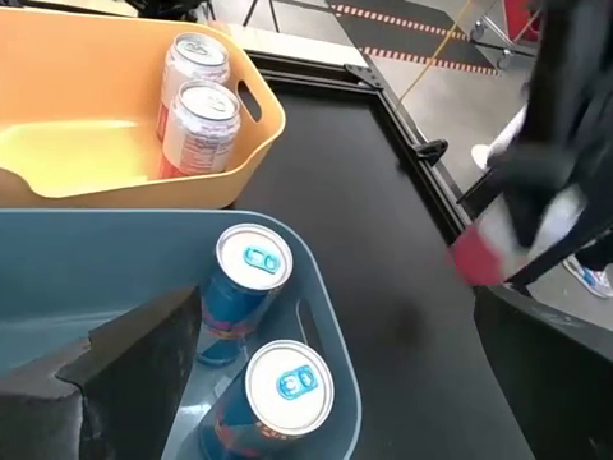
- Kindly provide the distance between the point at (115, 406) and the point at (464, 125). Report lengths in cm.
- 298.2 cm
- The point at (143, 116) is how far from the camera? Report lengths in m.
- 0.489 m
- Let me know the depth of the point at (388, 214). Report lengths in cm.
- 57.5 cm
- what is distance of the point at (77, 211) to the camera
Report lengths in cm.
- 26.0 cm
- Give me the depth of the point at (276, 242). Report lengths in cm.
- 28.6 cm
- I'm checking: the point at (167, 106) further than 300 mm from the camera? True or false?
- true
